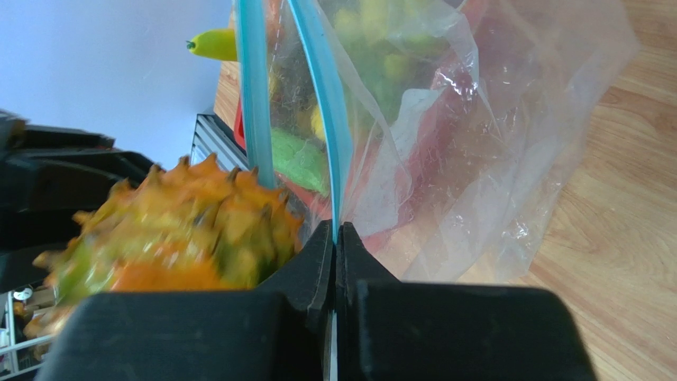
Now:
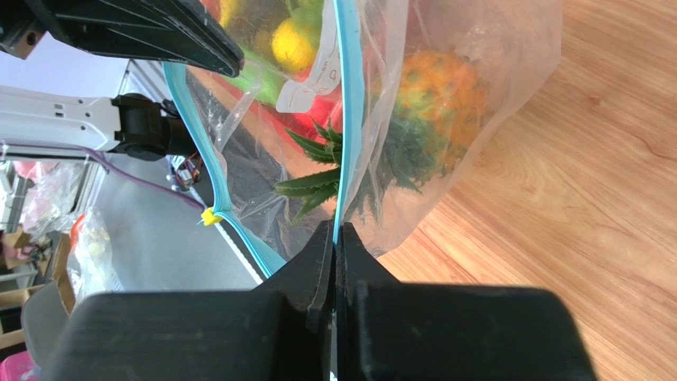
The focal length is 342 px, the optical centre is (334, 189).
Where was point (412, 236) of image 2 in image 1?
hidden
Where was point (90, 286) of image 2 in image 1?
hidden
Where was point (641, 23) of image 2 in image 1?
out of view
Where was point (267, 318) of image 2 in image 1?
on the gripper
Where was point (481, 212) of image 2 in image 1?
[598, 313]
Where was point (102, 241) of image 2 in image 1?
hidden
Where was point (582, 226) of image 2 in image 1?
out of view
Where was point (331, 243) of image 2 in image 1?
on the gripper
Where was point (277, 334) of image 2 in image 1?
on the gripper
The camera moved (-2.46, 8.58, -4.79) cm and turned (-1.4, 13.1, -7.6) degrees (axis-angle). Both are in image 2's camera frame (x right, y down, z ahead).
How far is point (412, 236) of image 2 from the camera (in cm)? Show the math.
Match in image 1: hidden, so can't triangulate
Depth ≈ 38.4 cm
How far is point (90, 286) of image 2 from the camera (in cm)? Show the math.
Match in image 1: hidden, so can't triangulate
Depth ≈ 77.0 cm
